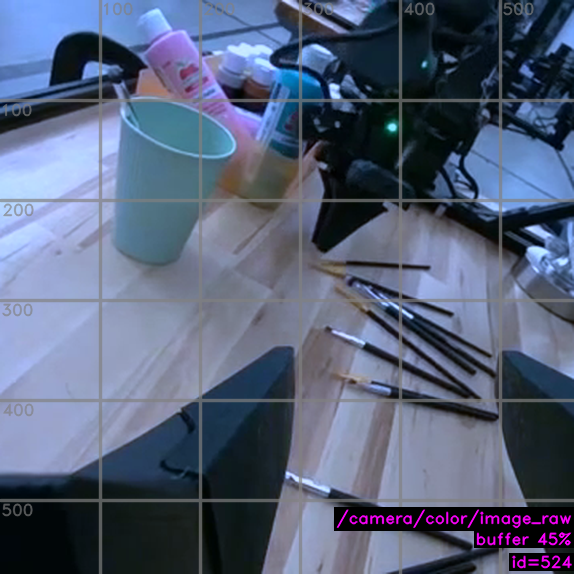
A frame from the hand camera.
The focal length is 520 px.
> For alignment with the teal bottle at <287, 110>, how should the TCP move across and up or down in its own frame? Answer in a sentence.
To center the teal bottle at <287, 110> on the tool axis, the gripper moves 7.1 centimetres left and 5.0 centimetres up.
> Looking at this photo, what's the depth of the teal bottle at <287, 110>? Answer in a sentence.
The distance from the camera to the teal bottle at <287, 110> comes out to 49.4 centimetres.
